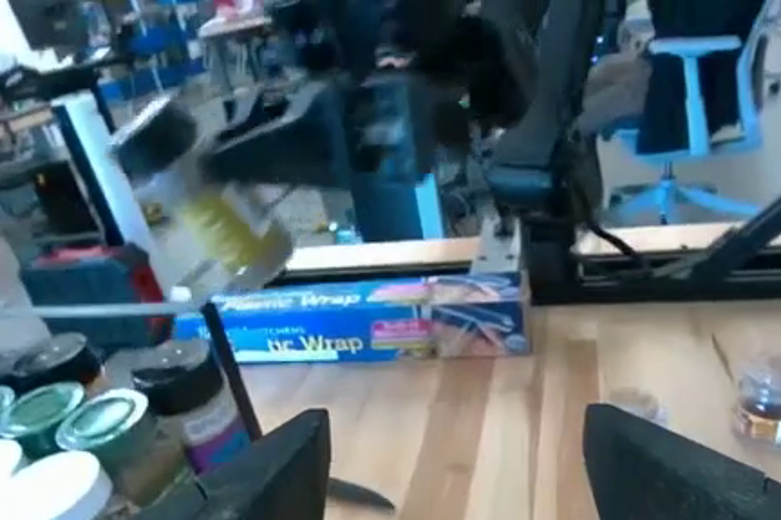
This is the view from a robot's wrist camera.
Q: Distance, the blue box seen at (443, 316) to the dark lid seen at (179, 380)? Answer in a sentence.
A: It comes to 0.271 m.
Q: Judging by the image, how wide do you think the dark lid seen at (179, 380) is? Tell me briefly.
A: Around 0.038 m across.
